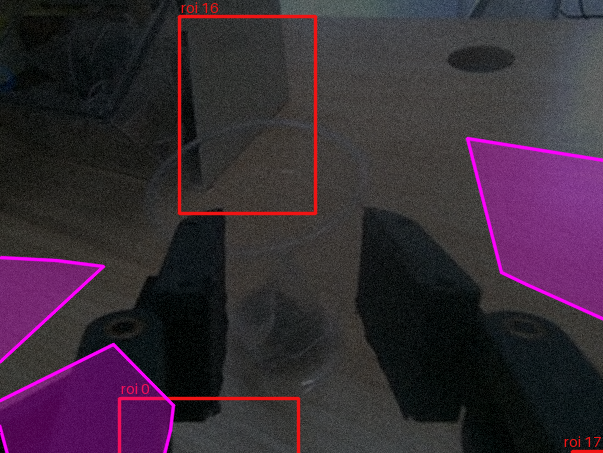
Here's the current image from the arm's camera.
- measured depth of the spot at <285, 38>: 481mm.
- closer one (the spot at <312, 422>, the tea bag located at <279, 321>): The tea bag located at <279, 321>.
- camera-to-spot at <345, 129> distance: 343mm.
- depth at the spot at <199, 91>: 276mm.
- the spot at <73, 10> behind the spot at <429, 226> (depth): 60mm.
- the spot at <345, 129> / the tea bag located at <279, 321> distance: 210mm.
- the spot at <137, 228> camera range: 285mm.
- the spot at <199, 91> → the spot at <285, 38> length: 237mm.
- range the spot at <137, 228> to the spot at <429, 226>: 168mm.
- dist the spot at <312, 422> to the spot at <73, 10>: 313mm.
